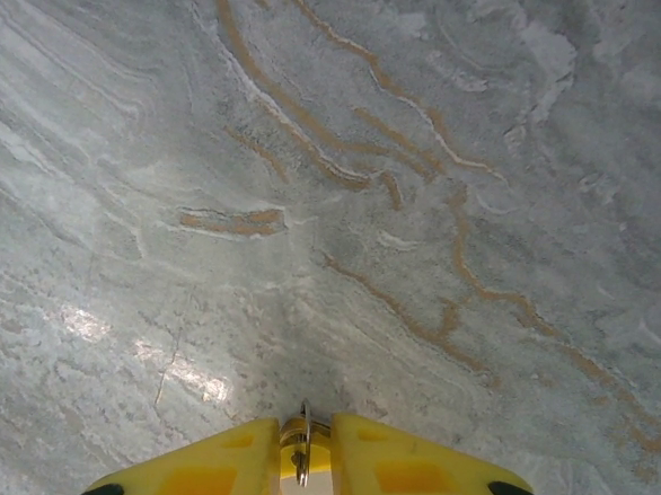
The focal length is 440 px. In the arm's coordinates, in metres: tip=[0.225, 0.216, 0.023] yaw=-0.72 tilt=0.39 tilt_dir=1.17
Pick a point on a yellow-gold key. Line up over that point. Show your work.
Yellow-gold key: at (297, 433)
Going straight down, the gripper lands at: (310, 422)
Error right in the image ≈ -0.003 m
Error up in the image ≈ -0.003 m
Image right, in the arm's axes = (cos(yaw), sin(yaw)) = (cos(-0.72), sin(-0.72)) = (0.752, -0.659)
Image up, in the arm's axes = (-sin(yaw), cos(yaw)) = (0.659, 0.752)
Move = error right * image right + error up * image up = -0.003 * (0.752, -0.659) + (-0.003) * (0.659, 0.752) = (-0.004, 0.000) m
Target = tip + move = (0.225, 0.216) + (-0.004, 0.000) = (0.221, 0.216) m
Length of the move = sqrt((-0.004)^2 + 0.000^2) = 0.004 m
Lined up before moving (within 0.02 m)? 0.004 < 0.02, so yes
